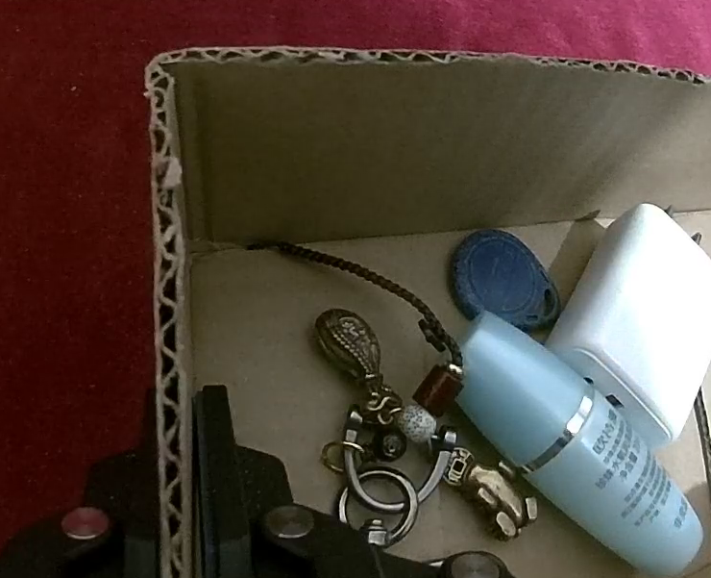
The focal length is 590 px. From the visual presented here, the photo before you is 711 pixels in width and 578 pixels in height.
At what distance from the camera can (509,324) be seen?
0.446 ft

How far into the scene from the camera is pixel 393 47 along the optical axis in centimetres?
18.2

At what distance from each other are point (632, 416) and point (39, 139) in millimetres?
174

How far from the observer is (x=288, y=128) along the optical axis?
104 mm

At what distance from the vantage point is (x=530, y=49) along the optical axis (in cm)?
19.6

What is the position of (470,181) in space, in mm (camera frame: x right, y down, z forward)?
(27, -24, 134)

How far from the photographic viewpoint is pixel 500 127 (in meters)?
0.116

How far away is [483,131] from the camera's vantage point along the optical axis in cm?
11.6

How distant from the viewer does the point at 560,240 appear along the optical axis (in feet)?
0.547

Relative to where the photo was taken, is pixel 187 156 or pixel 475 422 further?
pixel 475 422

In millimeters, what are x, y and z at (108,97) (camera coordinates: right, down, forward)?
(-70, -56, 153)

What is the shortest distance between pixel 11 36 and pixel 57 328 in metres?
0.104

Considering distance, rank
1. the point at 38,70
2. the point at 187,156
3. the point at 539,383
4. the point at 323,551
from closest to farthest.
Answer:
the point at 323,551 < the point at 187,156 < the point at 539,383 < the point at 38,70

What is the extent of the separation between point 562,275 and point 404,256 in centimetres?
4.9

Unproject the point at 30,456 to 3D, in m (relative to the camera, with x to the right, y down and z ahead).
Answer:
(-0.072, 0.040, 0.116)

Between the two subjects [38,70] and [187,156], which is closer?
[187,156]

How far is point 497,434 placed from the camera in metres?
0.132

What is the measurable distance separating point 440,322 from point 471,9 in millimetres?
120

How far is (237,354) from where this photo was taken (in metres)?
0.136

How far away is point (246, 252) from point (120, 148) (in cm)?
4.7

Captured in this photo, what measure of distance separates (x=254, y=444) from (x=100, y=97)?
0.350ft

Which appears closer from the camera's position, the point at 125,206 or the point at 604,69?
the point at 604,69

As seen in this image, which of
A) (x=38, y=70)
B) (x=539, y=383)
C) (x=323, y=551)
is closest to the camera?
(x=323, y=551)
